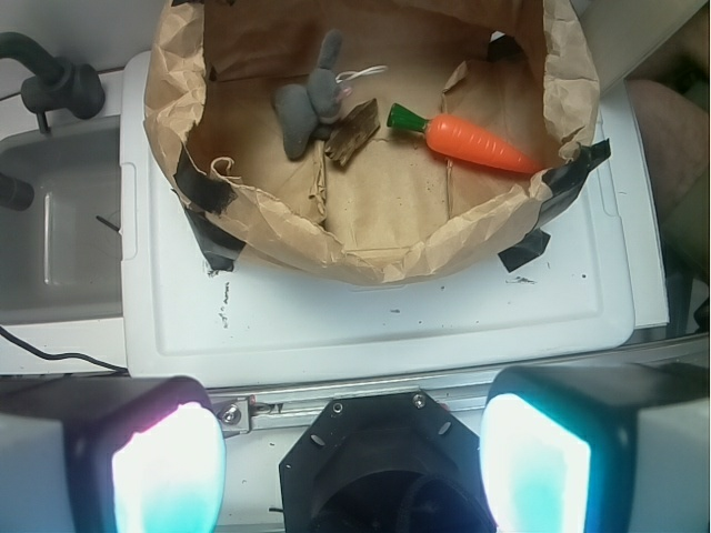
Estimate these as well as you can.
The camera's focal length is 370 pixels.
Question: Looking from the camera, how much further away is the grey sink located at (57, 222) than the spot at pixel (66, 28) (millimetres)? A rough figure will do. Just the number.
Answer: 128

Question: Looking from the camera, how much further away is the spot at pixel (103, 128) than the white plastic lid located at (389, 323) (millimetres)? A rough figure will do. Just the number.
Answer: 60

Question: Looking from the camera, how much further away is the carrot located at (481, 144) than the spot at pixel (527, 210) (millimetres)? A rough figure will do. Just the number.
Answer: 104

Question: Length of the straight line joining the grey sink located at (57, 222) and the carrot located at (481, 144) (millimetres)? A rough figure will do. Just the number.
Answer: 495

